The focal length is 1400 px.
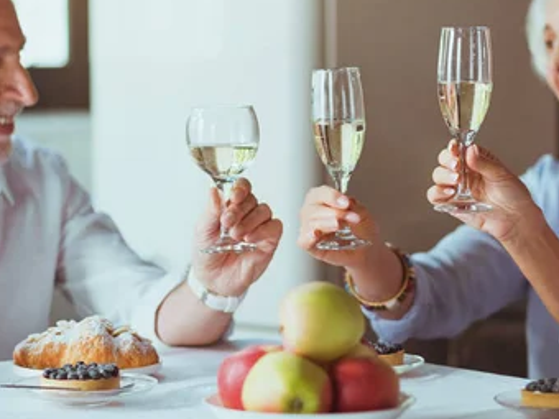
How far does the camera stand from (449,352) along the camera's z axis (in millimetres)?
2744

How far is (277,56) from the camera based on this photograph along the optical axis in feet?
9.35

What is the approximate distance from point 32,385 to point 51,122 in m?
2.29

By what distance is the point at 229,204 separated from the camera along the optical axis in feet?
6.01

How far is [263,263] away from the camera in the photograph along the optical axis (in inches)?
78.2

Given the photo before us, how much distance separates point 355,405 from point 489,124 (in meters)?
1.95

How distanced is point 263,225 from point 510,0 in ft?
5.03

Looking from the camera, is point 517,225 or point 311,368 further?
point 517,225

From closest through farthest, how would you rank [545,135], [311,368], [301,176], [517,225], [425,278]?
[311,368] → [517,225] → [425,278] → [301,176] → [545,135]

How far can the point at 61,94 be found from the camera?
13.1 feet

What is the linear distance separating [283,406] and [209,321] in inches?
29.4

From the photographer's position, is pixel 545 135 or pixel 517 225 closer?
pixel 517 225

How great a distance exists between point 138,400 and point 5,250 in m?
0.81

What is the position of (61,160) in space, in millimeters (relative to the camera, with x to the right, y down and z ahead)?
(-382, -87, 2467)

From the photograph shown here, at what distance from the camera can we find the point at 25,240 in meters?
2.38

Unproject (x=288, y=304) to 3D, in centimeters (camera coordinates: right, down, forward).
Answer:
(1, 9, 132)

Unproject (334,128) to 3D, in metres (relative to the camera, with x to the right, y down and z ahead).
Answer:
(0.06, -0.09, 1.59)

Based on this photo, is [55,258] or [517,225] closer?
[517,225]

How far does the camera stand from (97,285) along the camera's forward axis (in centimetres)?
238

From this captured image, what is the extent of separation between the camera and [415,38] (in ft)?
9.69

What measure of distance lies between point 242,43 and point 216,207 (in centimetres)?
105

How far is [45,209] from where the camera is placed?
2403 millimetres

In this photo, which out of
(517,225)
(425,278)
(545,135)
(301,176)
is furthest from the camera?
(545,135)
